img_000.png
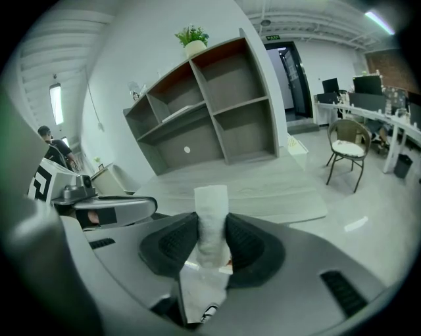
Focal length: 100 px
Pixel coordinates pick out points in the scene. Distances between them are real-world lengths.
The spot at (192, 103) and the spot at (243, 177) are 49.5 cm apart.
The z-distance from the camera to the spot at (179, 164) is 80.4 cm.
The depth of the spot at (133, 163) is 104.8 cm.
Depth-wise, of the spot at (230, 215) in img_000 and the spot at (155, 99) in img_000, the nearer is the spot at (230, 215) in img_000.
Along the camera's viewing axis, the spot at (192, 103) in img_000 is 51.9 cm out.
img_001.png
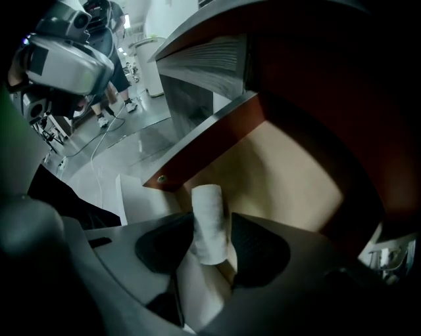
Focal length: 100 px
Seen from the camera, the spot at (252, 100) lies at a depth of 8.8 cm.
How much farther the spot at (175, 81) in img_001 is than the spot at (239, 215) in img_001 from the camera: 36.4 cm.
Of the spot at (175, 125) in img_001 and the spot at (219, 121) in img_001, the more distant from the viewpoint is the spot at (175, 125) in img_001.
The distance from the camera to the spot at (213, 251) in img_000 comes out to 8.7 cm.
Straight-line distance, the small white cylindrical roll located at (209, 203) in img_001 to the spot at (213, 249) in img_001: 5.4 cm.
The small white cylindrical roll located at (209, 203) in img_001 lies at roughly 9.5 cm from the camera.
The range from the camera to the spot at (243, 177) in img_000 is 39.4 cm.
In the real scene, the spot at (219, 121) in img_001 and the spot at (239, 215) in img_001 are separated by 9.1 cm, point to point.
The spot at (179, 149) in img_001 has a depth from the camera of 9.6 cm.
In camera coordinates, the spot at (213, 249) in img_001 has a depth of 9.0 cm.
